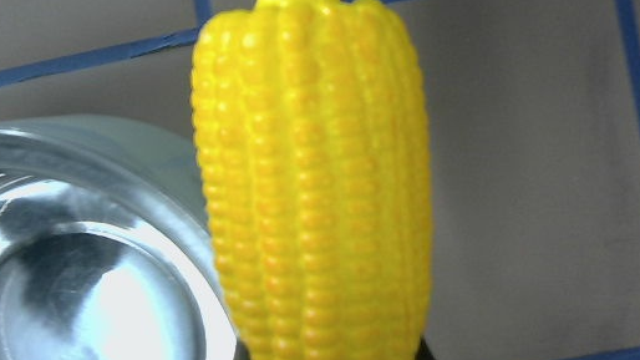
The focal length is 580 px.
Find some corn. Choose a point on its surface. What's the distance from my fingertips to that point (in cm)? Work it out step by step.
Where the fingertips would meet: pixel (325, 346), depth ≈ 16.0 cm
Corn: pixel (309, 97), depth ≈ 11.0 cm
Ahead = object depth − fingertip depth = 11.0 − 16.0 = -5.0 cm
Right of the fingertips ≈ -0.7 cm
Down from the fingertips ≈ -6.5 cm
Total distance = √(ahead² + right² + down²) = √((-5.0)² + (-0.7)² + (-6.5)²) = 8.2 cm
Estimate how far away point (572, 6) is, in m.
0.34
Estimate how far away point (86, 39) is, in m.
0.35
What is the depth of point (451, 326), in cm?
34.6
